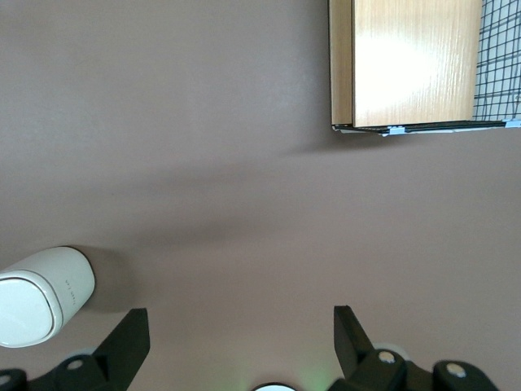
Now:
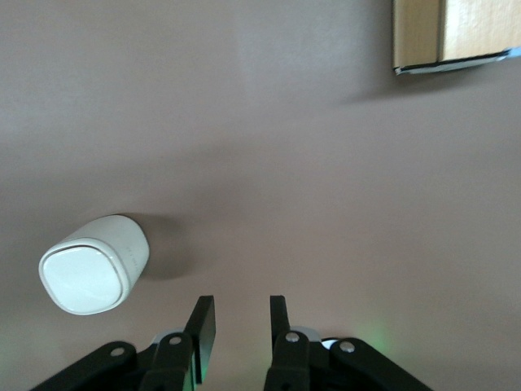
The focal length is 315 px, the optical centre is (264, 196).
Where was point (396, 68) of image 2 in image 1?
[333, 126]
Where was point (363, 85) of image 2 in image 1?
[303, 139]
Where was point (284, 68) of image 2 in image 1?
[229, 119]
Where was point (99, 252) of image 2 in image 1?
[33, 284]
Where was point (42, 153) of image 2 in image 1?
out of view
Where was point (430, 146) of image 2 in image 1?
[367, 198]
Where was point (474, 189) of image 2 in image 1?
[411, 241]
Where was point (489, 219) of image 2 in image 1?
[427, 270]
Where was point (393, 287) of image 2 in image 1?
hidden
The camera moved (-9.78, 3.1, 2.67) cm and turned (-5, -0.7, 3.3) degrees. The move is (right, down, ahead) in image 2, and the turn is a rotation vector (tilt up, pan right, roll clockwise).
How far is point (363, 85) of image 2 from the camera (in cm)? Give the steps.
Same point in image 1: (303, 139)
Lens distortion: small
Without the rotation = (303, 139) rotated by (5, 0.7, -3.3) degrees = (304, 108)
Shift in x = 304 − 363 = -59 px
Pixels from centre = 304 − 264 = 40 px
Depth = (focal length × move right − pixels from centre × move ahead) ÷ shift = (315 × (-9.78) − 40 × 2.67) ÷ (-59) = (-3080.7 − 106.8) ÷ (-59) = -3187.5 ÷ (-59) = 54.0 cm
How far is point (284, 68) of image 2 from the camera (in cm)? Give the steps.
Same point in image 1: (229, 119)
Lens distortion: small
Without the rotation = (229, 119) rotated by (5, 0.7, -3.3) degrees = (227, 91)
Shift in x = 227 − 284 = -57 px
Pixels from centre = 227 − 264 = -37 px
Depth = (focal length × move right − pixels from centre × move ahead) ÷ shift = (315 × (-9.78) − (-37) × 2.67) ÷ (-57) = (-3080.7 − (-98.79)) ÷ (-57) = -2981.91 ÷ (-57) = 52.3 cm
